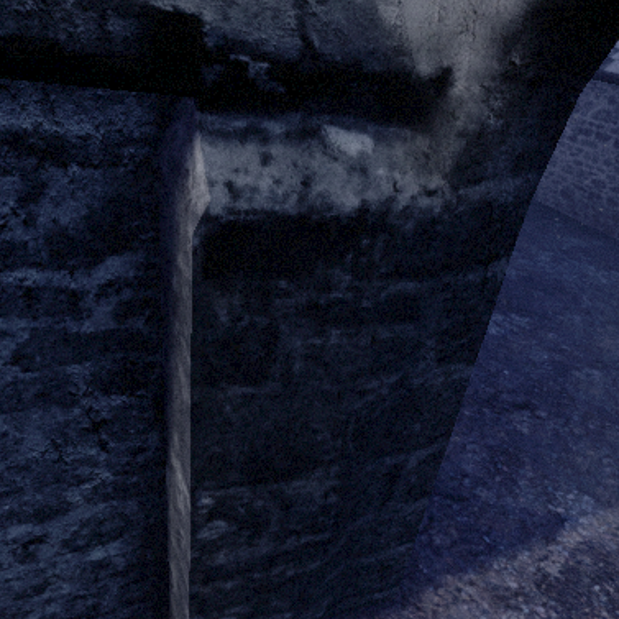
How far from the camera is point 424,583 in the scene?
323 centimetres

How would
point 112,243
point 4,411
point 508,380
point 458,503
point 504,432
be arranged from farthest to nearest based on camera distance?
point 508,380
point 504,432
point 458,503
point 4,411
point 112,243

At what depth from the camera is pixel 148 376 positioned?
208cm

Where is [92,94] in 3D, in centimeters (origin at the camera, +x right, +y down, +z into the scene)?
(-61, -61, 160)

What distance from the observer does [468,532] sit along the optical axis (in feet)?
11.9

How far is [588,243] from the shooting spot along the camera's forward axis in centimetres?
999

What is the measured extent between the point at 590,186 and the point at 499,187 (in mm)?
10911

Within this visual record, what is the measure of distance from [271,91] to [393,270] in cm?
66

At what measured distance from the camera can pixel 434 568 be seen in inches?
131

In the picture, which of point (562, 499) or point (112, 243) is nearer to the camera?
point (112, 243)

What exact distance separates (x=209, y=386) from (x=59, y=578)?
142 centimetres

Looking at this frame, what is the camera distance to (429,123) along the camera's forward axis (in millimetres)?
1696

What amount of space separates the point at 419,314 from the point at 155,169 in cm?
102

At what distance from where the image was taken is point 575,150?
1132 cm

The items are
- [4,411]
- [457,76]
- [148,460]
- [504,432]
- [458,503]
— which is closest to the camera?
[457,76]

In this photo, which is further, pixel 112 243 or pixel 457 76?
pixel 112 243

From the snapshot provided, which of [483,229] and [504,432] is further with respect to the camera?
[504,432]

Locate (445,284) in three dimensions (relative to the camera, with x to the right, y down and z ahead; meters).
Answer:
(0.51, -0.09, 1.91)

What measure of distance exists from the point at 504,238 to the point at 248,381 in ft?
3.56

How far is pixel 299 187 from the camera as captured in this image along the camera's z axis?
1.56m

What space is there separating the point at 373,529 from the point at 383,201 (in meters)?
1.76

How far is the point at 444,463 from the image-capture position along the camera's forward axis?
420 centimetres

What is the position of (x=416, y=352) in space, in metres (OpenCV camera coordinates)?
(0.43, 0.17, 2.04)
